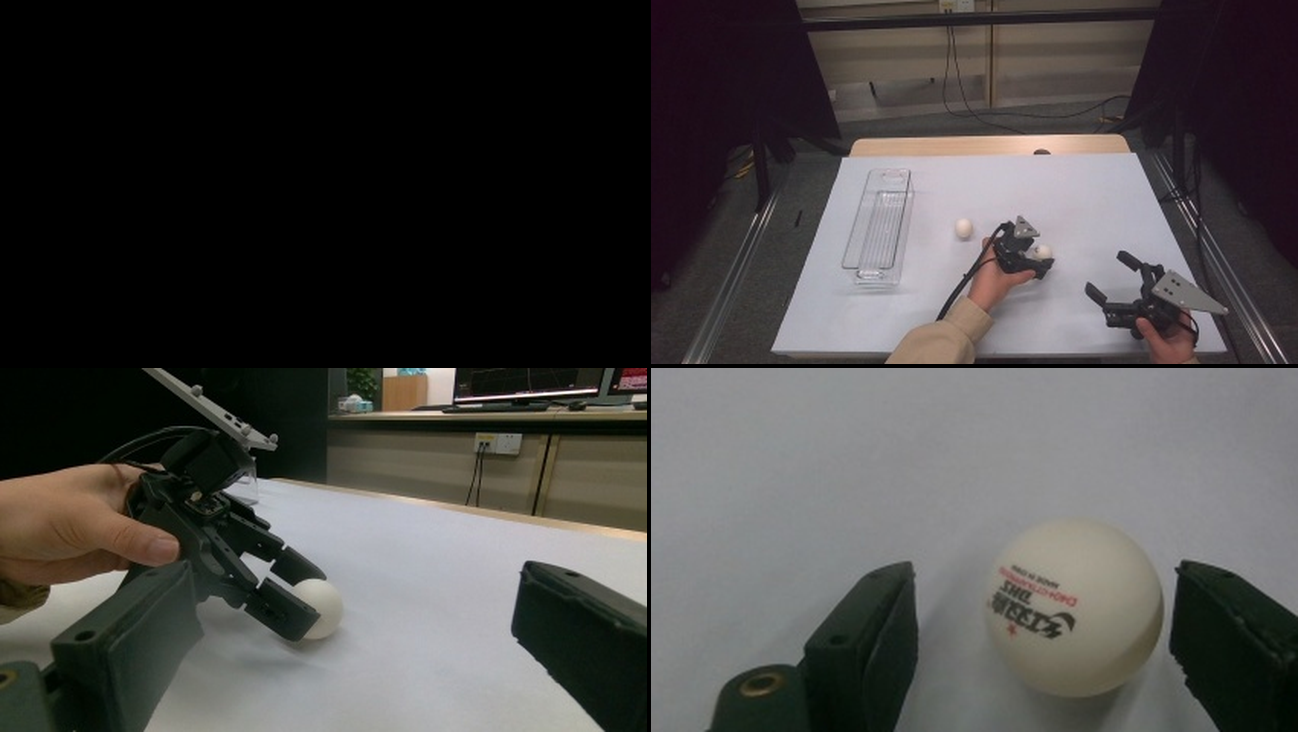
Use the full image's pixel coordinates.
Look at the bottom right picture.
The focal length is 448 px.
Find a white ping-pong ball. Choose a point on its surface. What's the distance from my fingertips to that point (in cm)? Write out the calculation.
Where the fingertips would meet: at (1038, 594), depth ~ 11.4 cm
White ping-pong ball: at (1076, 607), depth ~ 8.4 cm
Ahead = object depth - fingertip depth = 8.4 - 11.4 = -3.0 cm
Right of the fingertips ~ 0.5 cm
Down from the fingertips ~ 0.0 cm
Distance = sqrt(ahead**2 + right**2 + down**2) = sqrt((-3.0)**2 + 0.5**2 + 0.0**2) = 3.0 cm
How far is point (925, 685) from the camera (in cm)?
10.9
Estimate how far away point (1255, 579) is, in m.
0.14
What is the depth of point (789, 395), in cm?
15.8
